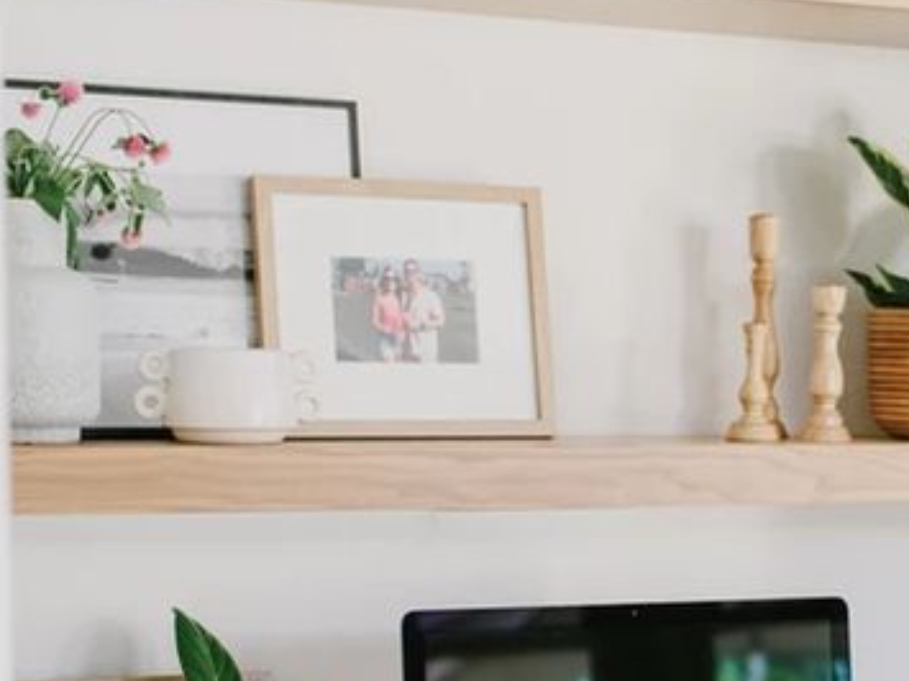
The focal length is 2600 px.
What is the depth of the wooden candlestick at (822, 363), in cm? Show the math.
Edge pixels: (825, 283), (824, 444)
Real size ~ 17.1 cm
Size in pixels = sqrt((825 - 824)**2 + (444 - 283)**2) = 161 px
Distance = focal length * real size / size in pixels = 2600 * 17.1 / 161 = 276.1 cm
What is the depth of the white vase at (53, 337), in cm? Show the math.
Edge pixels: (30, 203), (34, 444)
Real size ~ 21.2 cm
Size in pixels = sqrt((34 - 30)**2 + (444 - 203)**2) = 241 px
Distance = focal length * real size / size in pixels = 2600 * 21.2 / 241 = 228.7 cm
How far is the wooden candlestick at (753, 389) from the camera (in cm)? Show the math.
Edge pixels: (755, 320), (755, 444)
Real size ~ 13.0 cm
Size in pixels = 444 - 320 = 124 px
Distance = focal length * real size / size in pixels = 2600 * 13.0 / 124 = 272.6 cm
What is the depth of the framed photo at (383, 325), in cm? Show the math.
Edge pixels: (258, 308), (545, 308)
Real size ~ 28.6 cm
Size in pixels = 545 - 258 = 287 px
Distance = focal length * real size / size in pixels = 2600 * 28.6 / 287 = 259.1 cm
